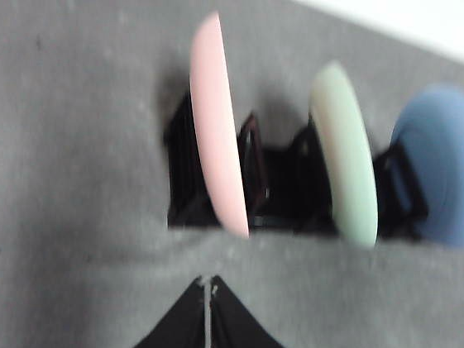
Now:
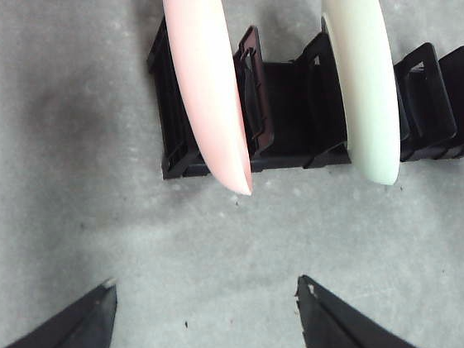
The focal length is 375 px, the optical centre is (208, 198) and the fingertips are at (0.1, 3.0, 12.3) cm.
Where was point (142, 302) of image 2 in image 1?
[135, 336]
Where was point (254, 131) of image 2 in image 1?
[251, 196]
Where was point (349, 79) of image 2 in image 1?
[333, 157]
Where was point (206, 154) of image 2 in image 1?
[212, 193]
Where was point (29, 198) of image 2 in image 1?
[45, 229]
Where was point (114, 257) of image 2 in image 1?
[114, 290]
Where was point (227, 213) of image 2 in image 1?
[223, 264]
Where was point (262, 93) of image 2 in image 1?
[260, 162]
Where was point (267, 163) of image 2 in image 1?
[261, 224]
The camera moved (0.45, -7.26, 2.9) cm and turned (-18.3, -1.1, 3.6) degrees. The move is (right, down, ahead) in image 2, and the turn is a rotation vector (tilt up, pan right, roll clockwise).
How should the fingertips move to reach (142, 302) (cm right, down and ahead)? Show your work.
In image 1: (135, 336)
Lens distortion: small
Corrected for the turn = (135, 336) rotated by (18.3, 1.1, -3.6) degrees = (151, 214)
Parallax in y = 214 - 302 = -88 px
Pixels from centre = 214 - 198 = 16 px
Depth = (focal length * move down - pixels from centre * move ahead) / parallax = (375 * (-7.26) - 16 * 2.9) / (-88) = (-2722.5 - 46.4) / (-88) = -2768.9 / (-88) = 31.5 cm
Right of the camera = (x - centre x) * depth / focal length = (142 - 208) * 31.5 / 375 = -5.5 cm
Down from the camera = (y - centre y) * depth / focal length = (302 - 198) * 31.5 / 375 = 8.7 cm
From the fingertips = (right, down, depth) - fingertips = (-5.5, 8.7, 31.5) - (0.1, 3.0, 12.3) = (-5.6, 5.7, 19.2) cm
Between the fingers? no
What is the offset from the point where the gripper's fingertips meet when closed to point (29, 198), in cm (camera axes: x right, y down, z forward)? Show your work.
In image 1: (45, 229)
Lens distortion: small
Corrected for the turn = (45, 229) rotated by (18.3, 1.1, -3.6) degrees = (49, 118)
Parallax in y = 118 - 198 = -80 px
Pixels from centre = 118 - 198 = -80 px
Depth = (focal length * move down - pixels from centre * move ahead) / parallax = (375 * (-7.26) - (-80) * 2.9) / (-80) = (-2722.5 - (-232)) / (-80) = -2490.5 / (-80) = 31.1 cm
Right of the camera = (x - centre x) * depth / focal length = (29 - 208) * 31.1 / 375 = -14.8 cm
Down from the camera = (y - centre y) * depth / focal length = (198 - 198) * 31.1 / 375 = 0.0 cm
From the fingertips = (right, down, depth) - fingertips = (-14.8, 0.0, 31.1) - (0.1, 3.0, 12.3) = (-14.9, -3.0, 18.8) cm
Between the fingers? no
